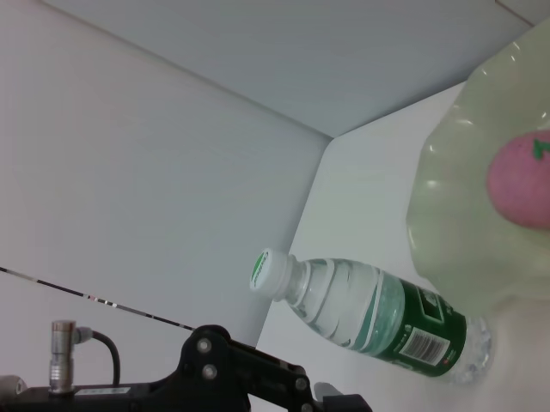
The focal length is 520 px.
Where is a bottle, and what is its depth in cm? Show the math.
Location: (362, 308)
Opposite edges: (253, 271), (489, 351)
Span in the image = √((489 − 253)² + (351 − 271)²) = 249 px
True span ≈ 17.7 cm
Depth = focal length × true span / span in the image = 520 × 17.7 / 249 = 37.0 cm
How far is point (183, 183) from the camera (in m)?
0.773
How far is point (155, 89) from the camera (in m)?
0.757
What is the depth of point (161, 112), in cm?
76.0
